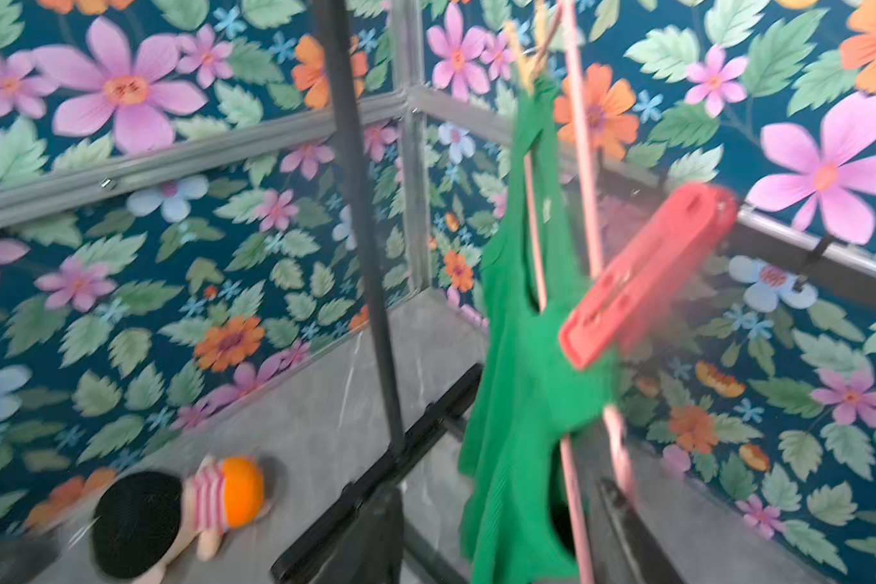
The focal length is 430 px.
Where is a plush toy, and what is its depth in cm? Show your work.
Pixel: (156, 511)
Edge pixels: (151, 471), (203, 560)
Apparent span = sqrt((203 - 151)^2 + (560 - 471)^2) = 103 px
Real span ≈ 13.1 cm
Distance = focal length * real span / apparent span = 430 * 13.1 / 103 = 54.7 cm
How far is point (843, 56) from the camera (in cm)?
37.0
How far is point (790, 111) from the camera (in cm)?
41.1
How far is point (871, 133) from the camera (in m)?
0.379
